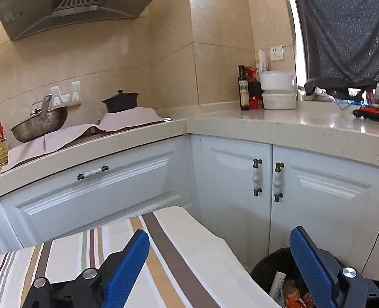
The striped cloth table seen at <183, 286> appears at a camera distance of 24.8 cm.
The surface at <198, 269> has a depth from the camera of 27.8 cm.
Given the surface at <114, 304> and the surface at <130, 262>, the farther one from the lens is the surface at <130, 262>.
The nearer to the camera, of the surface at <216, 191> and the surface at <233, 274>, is the surface at <233, 274>.
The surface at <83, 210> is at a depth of 63.8 cm.
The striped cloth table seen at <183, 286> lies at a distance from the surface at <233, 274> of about 7.8 cm.
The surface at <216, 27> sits 91.7 cm from the camera.
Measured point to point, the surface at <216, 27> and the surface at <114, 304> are 114.3 cm apart.
